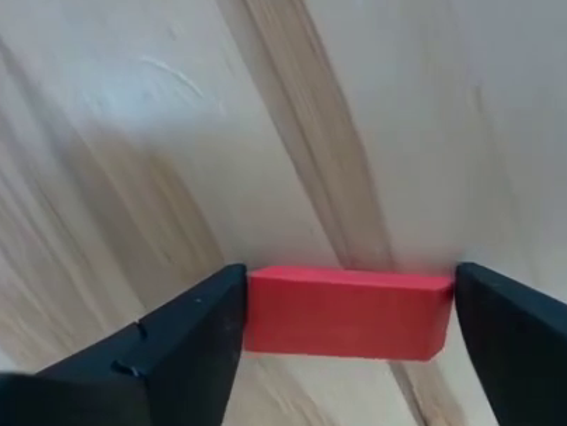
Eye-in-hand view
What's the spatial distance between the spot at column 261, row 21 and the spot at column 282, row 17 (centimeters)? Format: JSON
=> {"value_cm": 0.4}
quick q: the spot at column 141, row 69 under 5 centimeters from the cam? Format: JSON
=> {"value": false}
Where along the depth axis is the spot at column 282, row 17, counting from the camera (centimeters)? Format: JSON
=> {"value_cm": 8.0}
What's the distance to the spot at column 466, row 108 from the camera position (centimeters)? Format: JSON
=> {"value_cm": 8.5}
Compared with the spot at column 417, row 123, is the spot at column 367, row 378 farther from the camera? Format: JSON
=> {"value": true}
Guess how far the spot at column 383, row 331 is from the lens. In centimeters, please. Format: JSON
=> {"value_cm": 9.7}
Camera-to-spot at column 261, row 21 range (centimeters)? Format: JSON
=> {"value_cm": 8.0}
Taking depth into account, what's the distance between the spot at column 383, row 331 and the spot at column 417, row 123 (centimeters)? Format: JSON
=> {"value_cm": 4.4}
